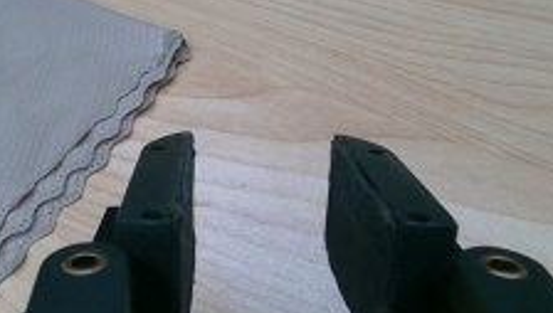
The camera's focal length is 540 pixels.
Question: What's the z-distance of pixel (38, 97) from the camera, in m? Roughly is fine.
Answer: roughly 0.19 metres

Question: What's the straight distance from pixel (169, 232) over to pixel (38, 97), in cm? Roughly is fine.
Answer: roughly 14 centimetres

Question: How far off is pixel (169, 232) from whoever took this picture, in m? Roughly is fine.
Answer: roughly 0.07 metres

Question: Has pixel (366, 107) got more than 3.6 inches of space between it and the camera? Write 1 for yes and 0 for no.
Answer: 1

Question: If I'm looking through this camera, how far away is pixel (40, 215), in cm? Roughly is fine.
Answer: roughly 16 centimetres

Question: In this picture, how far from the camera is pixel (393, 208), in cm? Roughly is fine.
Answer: roughly 7 centimetres

